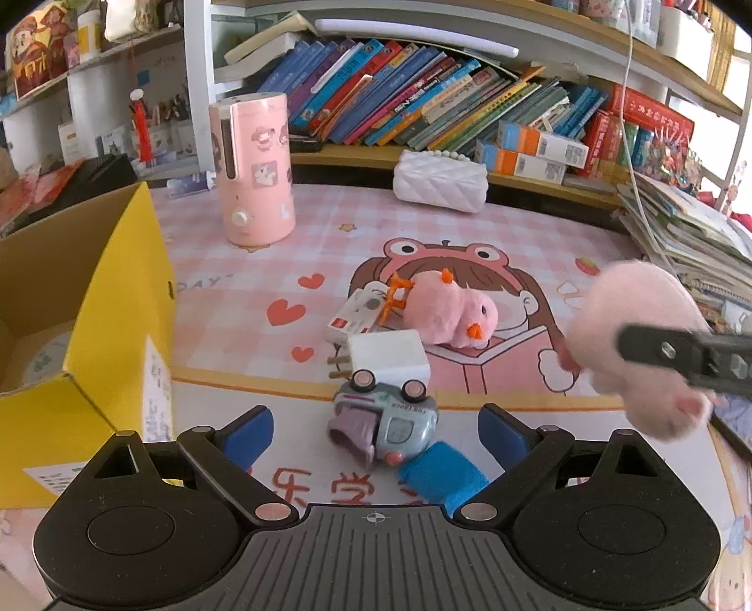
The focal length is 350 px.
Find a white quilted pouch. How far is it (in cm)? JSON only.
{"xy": [429, 176], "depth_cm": 41.4}
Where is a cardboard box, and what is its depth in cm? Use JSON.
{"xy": [513, 137], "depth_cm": 44.6}
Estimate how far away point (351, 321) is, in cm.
26.7
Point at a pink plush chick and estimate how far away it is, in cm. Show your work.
Location: (445, 312)
Edges: (447, 343), (454, 281)
Span in pixels = sqrt((454 - 447)^2 + (343 - 281)^2) = 62 px
Actual span: about 4.6 cm
Depth = focal length * actual span / span in pixels = 350 * 4.6 / 62 = 26.0 cm
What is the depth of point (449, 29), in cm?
43.3
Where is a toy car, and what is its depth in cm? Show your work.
Location: (387, 423)
Edges: (334, 411), (434, 432)
Span in pixels = sqrt((434 - 334)^2 + (432 - 411)^2) = 102 px
Actual span: about 5.7 cm
Depth = focal length * actual span / span in pixels = 350 * 5.7 / 102 = 19.6 cm
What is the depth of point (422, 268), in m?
0.35
